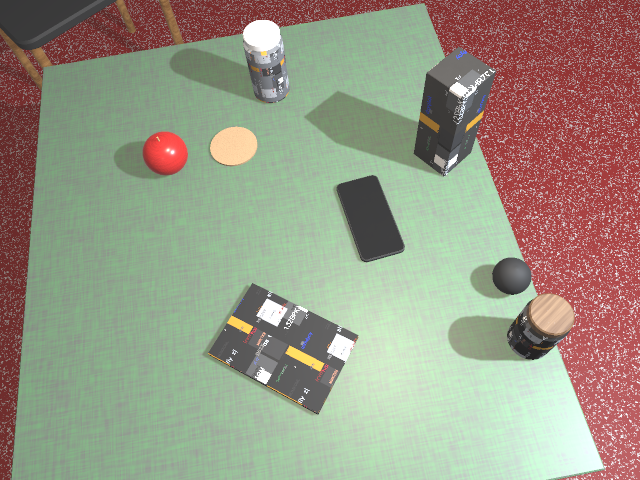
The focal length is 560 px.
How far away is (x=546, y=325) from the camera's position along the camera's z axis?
0.720m

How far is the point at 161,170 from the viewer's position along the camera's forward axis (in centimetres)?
96.0

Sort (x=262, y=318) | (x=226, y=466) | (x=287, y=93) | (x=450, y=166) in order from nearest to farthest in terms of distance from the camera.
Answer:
(x=226, y=466), (x=262, y=318), (x=450, y=166), (x=287, y=93)

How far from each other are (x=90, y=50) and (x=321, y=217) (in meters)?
1.506

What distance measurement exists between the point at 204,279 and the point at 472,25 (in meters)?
1.533

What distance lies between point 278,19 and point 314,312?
4.913 ft

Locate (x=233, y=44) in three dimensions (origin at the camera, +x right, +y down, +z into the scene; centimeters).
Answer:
(-17.8, -40.3, 114.6)

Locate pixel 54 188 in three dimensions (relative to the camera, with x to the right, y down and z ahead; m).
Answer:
(-0.479, -0.093, 1.003)

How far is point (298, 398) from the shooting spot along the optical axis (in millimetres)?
797

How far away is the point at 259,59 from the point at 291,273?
376mm

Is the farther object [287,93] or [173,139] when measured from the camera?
[287,93]

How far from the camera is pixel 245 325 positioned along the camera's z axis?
0.852 m

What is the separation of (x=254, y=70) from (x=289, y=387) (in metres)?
0.554

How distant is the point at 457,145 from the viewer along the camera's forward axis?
90.9 cm

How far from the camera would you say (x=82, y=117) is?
107.7 cm

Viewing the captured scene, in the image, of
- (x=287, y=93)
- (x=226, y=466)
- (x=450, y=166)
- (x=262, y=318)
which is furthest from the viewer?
(x=287, y=93)

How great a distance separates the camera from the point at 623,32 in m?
1.917

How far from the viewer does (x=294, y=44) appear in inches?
44.75

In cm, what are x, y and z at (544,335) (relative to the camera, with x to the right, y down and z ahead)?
(29.2, 12.4, 72.4)

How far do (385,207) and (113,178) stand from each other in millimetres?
492

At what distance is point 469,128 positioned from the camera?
35.27 inches

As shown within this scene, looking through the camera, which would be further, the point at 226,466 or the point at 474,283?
the point at 474,283
